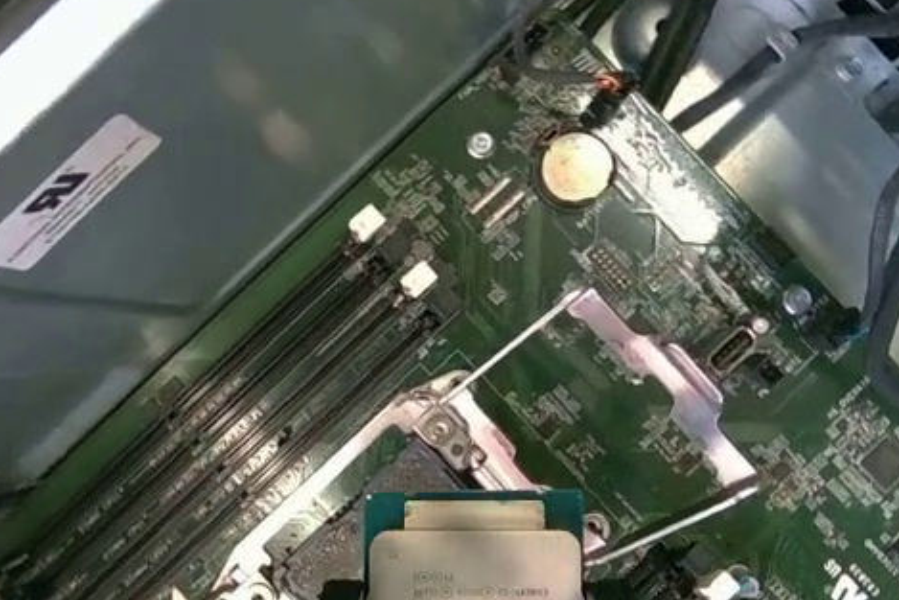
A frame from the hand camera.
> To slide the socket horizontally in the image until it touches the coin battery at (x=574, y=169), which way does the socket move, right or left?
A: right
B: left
A: right
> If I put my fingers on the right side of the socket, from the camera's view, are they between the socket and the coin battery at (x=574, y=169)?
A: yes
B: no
A: yes
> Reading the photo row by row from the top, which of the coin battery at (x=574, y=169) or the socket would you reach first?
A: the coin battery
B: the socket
A: the coin battery
